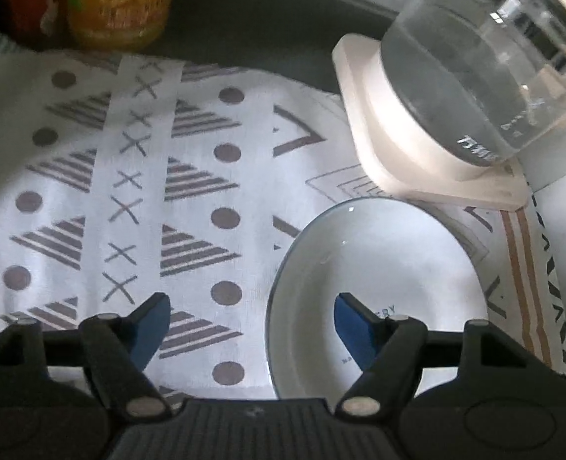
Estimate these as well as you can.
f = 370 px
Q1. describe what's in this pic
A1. A black gripper is over a table with a patterned white and grey cloth, a round white plate, and a clear container beside a pale rounded piece near the top right.

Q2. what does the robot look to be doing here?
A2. It seems to be reaching toward the tabletop items, but the exact task isn't clear from this one frame.

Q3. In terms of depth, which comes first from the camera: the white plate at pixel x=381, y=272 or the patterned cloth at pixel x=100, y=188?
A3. the patterned cloth

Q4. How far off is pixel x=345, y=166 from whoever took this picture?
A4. 266 millimeters

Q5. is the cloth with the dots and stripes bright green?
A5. No, the cloth is white with grey-brown dots and stripes.

